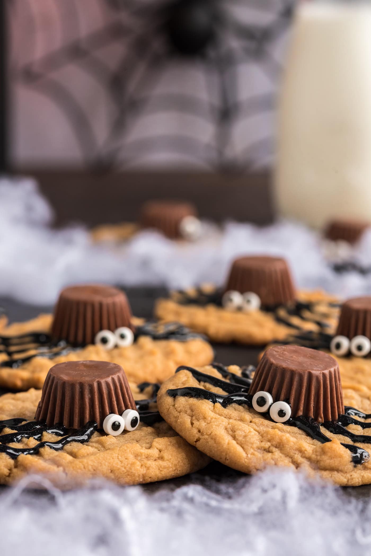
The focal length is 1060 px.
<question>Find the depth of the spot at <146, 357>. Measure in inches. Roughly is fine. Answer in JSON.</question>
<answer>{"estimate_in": 15}</answer>
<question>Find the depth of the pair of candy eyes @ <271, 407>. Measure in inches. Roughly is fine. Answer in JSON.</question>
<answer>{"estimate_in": 13}</answer>
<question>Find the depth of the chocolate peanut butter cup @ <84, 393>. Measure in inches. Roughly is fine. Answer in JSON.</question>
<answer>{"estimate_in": 13}</answer>
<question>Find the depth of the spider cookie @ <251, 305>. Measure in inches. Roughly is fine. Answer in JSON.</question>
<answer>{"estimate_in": 17}</answer>
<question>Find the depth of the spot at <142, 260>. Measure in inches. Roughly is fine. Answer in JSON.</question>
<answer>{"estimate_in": 20}</answer>
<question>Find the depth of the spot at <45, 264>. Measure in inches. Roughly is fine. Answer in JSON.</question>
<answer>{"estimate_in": 19}</answer>
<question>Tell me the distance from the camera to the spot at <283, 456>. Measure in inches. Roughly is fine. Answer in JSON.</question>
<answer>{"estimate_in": 12}</answer>
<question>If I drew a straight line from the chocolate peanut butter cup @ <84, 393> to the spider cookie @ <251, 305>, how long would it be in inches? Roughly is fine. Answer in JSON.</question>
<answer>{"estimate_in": 5}</answer>
